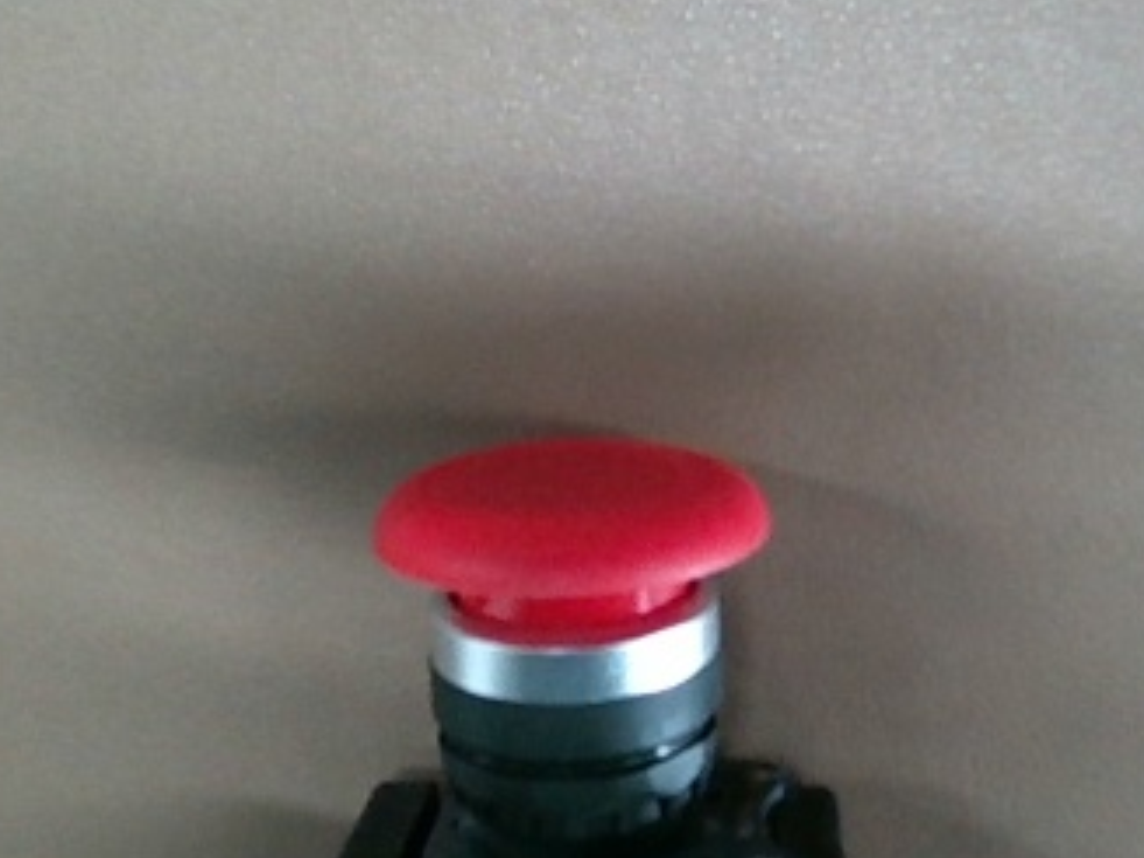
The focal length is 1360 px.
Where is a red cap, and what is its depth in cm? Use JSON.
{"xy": [575, 537], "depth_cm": 13.1}
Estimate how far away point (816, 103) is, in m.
0.15
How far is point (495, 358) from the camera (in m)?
0.15
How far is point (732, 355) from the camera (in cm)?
15.1
